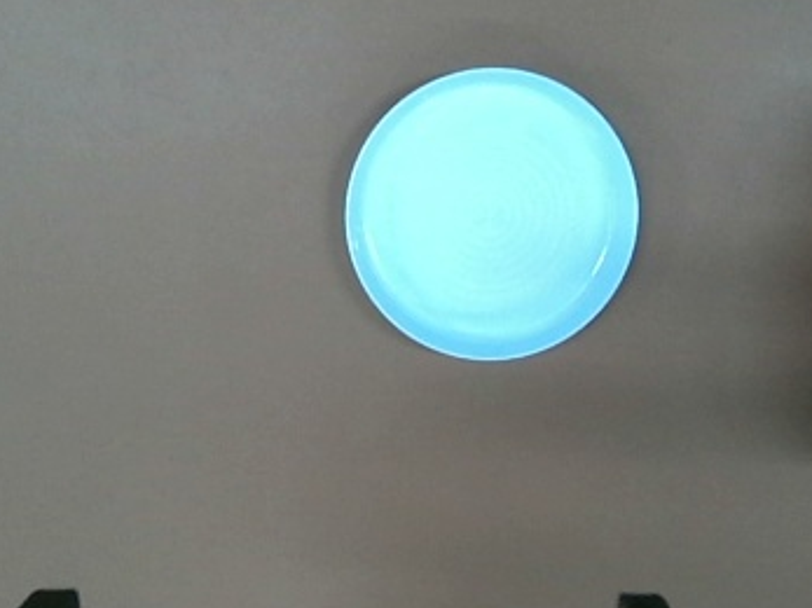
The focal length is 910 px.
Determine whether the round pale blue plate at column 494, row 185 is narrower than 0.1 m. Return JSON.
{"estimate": false}
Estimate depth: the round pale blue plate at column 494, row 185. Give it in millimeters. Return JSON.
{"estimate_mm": 588}
